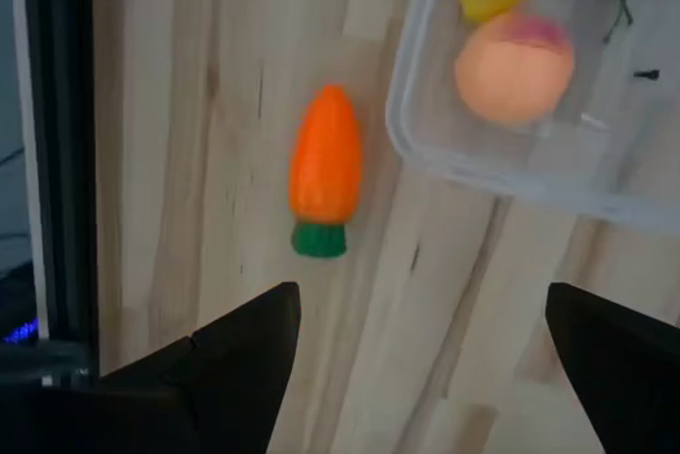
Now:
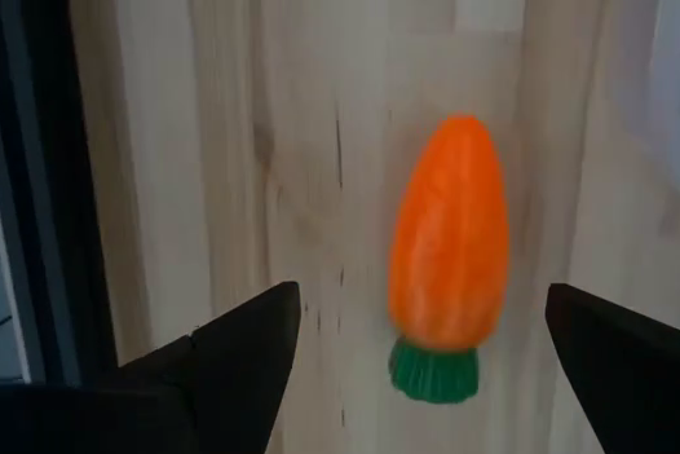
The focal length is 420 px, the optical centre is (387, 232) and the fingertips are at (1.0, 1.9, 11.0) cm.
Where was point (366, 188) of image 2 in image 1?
[274, 122]
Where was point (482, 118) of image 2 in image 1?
[352, 90]
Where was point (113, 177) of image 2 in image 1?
[111, 92]
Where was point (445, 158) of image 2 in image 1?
[321, 113]
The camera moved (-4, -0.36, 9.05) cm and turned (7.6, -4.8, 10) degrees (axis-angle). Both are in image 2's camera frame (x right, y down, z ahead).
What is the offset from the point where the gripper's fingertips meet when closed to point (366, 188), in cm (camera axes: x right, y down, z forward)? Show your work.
Same point in image 1: (274, 122)
Lens distortion: small
Corrected for the turn = (274, 122) rotated by (-7.6, 4.8, -10) degrees = (301, 198)
Shift in x = 301 − 366 = -65 px
Pixels from centre = 301 − 387 = -86 px
Depth = (focal length × move right − pixels from centre × move ahead) ÷ shift = (420 × (-4) − (-86) × 9.05) ÷ (-65) = (-1680 − (-778.3)) ÷ (-65) = -901.7 ÷ (-65) = 13.9 cm
Right of the camera = (x − centre x) × depth ÷ focal length = (366 − 387) × 13.9 ÷ 420 = -0.7 cm
Down from the camera = (y − centre y) × depth ÷ focal length = (188 − 232) × 13.9 ÷ 420 = -1.5 cm
Offset = (right, down, depth) − fingertips = (-0.7, -1.5, 13.9) − (1.0, 1.9, 11.0) = (-1.7, -3.4, 2.9) cm
If I closed now, would that point be between the fingertips? no
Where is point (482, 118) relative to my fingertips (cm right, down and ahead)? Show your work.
Same point in image 1: (352, 90)
Lens distortion: small
Corrected for the turn = (352, 90) rotated by (-7.6, 4.8, -10) degrees = (369, 155)
Shift in x = 369 − 482 = -113 px
Pixels from centre = 369 − 387 = -18 px
Depth = (focal length × move right − pixels from centre × move ahead) ÷ shift = (420 × (-4) − (-18) × 9.05) ÷ (-113) = (-1680 − (-162.9)) ÷ (-113) = -1517.1 ÷ (-113) = 13.4 cm
Right of the camera = (x − centre x) × depth ÷ focal length = (482 − 387) × 13.4 ÷ 420 = 3.0 cm
Down from the camera = (y − centre y) × depth ÷ focal length = (118 − 232) × 13.4 ÷ 420 = -3.6 cm
Offset = (right, down, depth) − fingertips = (3.0, -3.6, 13.4) − (1.0, 1.9, 11.0) = (2.0, -5.5, 2.4) cm
If I closed now, would that point be between the fingertips? no
